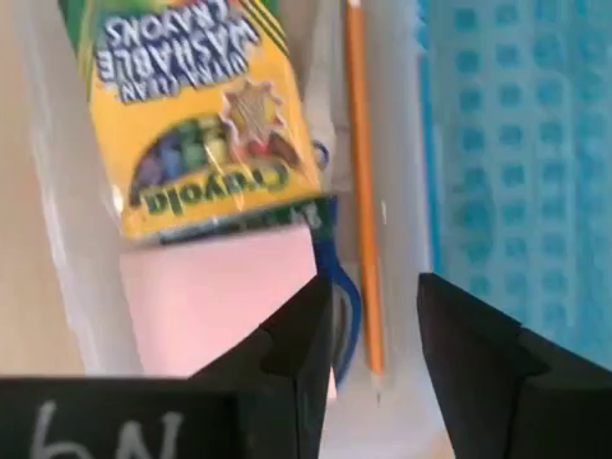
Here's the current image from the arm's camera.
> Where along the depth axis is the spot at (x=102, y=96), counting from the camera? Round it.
14 cm
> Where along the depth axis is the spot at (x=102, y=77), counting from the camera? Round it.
14 cm
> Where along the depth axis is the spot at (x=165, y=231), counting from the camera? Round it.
15 cm
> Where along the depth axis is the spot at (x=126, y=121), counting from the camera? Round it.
14 cm
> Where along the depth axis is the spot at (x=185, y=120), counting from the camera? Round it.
14 cm
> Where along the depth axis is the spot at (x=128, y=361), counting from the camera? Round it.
18 cm
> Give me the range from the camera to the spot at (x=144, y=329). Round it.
17 cm
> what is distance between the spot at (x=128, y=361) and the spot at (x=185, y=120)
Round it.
11 cm
